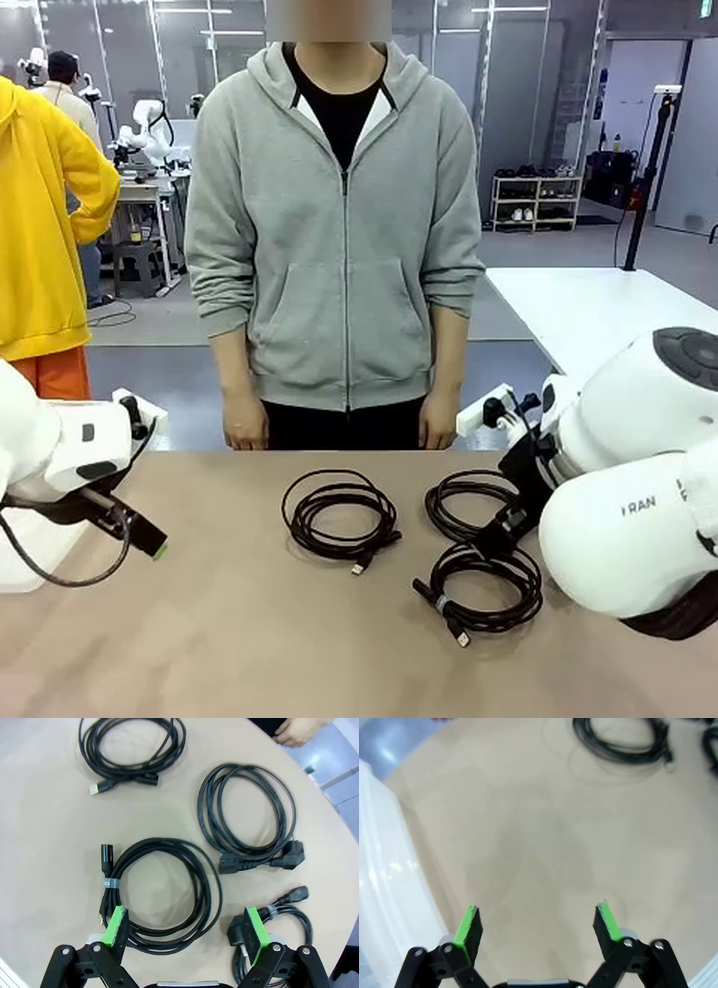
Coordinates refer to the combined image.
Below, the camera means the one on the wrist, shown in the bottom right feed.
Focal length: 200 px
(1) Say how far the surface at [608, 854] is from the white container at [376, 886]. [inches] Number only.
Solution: 10.4
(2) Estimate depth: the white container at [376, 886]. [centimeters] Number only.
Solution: 15.0
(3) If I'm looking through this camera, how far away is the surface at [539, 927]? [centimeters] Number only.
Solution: 24.5
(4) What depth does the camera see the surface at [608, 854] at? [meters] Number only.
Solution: 0.246
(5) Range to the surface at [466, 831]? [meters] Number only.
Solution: 0.269
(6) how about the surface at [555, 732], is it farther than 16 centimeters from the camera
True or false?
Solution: True.
